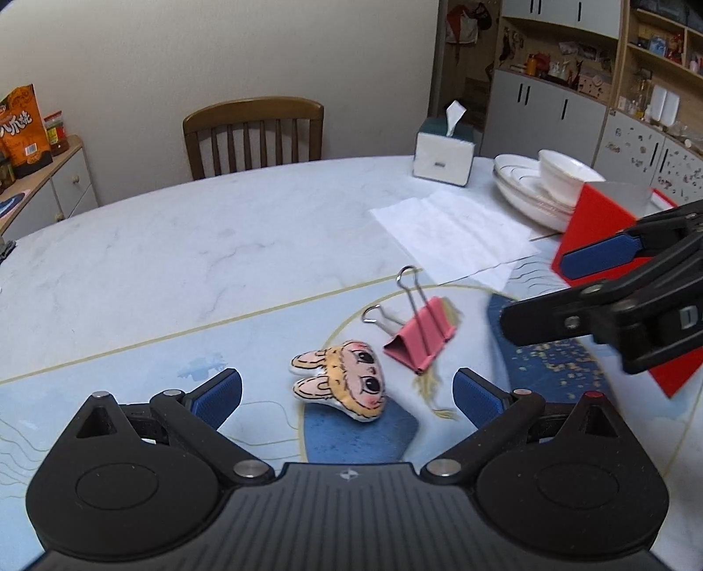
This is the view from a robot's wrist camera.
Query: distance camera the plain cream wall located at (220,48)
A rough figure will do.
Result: about 76 centimetres
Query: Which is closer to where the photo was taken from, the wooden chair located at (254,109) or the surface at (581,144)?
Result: the wooden chair located at (254,109)
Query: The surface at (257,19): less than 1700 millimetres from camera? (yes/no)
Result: yes
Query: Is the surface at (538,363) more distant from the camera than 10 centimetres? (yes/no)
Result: yes
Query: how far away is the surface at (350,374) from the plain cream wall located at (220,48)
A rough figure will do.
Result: about 107 centimetres
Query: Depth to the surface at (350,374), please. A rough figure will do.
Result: about 18 centimetres
